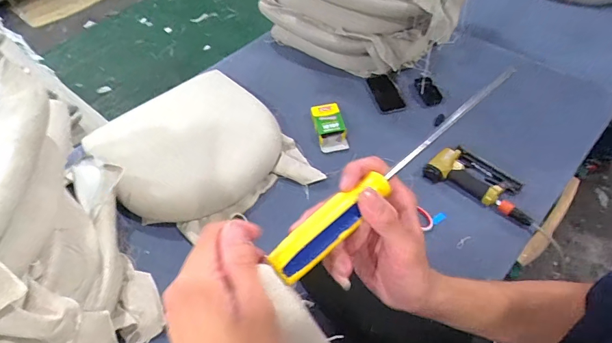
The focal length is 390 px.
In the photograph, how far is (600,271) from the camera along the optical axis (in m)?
1.501

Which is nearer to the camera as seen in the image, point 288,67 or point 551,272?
point 288,67

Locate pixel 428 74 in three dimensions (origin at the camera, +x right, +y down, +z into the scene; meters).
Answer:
(0.353, -0.282, 1.135)

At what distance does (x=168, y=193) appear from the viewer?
0.918 metres

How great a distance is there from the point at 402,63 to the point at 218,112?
566mm

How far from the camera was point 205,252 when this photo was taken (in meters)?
0.263

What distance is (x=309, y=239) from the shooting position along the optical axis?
11.27 inches

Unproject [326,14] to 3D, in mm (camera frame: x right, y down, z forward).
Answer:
(59, -463, 1157)

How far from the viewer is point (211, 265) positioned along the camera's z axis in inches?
10.08

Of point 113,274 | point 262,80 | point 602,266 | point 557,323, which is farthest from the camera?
point 602,266

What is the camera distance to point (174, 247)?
0.903 meters

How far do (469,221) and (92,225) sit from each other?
2.593 feet

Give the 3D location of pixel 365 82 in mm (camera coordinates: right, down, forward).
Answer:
(179, -270, 1188)

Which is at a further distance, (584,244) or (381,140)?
(584,244)

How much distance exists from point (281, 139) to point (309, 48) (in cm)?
40.4

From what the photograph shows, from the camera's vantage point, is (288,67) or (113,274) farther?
(288,67)

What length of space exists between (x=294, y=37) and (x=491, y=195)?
817mm

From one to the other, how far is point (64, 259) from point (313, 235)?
54.5 centimetres

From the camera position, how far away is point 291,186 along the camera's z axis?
0.981m

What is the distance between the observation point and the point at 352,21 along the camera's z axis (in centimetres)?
110.5

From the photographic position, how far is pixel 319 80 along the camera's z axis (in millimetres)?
1232

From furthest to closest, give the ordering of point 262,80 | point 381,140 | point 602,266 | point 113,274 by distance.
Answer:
point 602,266 > point 262,80 > point 381,140 > point 113,274

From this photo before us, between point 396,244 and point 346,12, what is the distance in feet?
3.129
